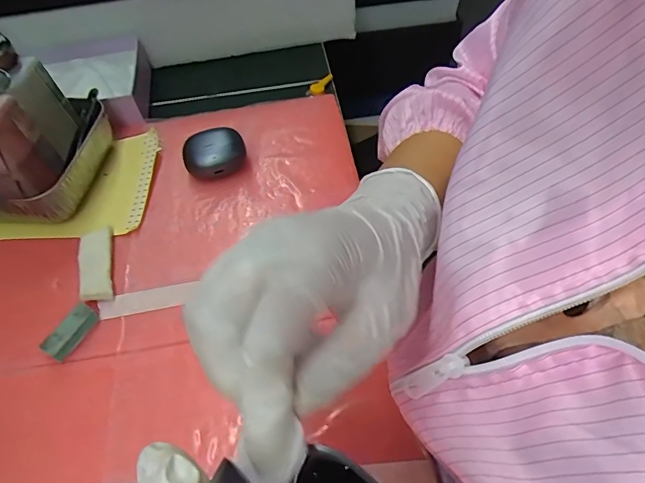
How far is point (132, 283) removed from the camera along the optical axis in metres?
0.359

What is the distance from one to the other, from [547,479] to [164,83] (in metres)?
0.524

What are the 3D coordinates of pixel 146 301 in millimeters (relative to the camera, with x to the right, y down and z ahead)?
(-136, 47, 347)

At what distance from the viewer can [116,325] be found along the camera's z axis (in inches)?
13.33

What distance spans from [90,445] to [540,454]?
26.8 centimetres

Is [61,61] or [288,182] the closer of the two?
[288,182]

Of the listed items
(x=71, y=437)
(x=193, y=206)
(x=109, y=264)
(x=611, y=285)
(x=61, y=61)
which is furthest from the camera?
(x=61, y=61)

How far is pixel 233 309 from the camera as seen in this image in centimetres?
16.1

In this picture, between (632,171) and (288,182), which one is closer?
(632,171)

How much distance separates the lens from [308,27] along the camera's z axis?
0.543m

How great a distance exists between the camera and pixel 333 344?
16.7 centimetres

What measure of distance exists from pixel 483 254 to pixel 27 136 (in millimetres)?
357

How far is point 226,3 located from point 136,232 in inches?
11.30

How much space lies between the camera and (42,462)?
28.5 cm

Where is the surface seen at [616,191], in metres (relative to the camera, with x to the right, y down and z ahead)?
(0.117, -0.020, 0.180)

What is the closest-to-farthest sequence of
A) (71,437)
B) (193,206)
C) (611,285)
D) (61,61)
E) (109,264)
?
(611,285)
(71,437)
(109,264)
(193,206)
(61,61)

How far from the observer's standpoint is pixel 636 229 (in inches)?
6.73

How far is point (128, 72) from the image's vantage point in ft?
1.696

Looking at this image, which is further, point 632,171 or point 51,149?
point 51,149

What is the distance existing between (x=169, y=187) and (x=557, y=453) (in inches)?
14.40

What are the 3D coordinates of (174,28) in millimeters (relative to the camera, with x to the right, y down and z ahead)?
(-166, -239, 505)

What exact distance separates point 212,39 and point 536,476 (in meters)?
0.532

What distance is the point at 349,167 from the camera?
1.418ft
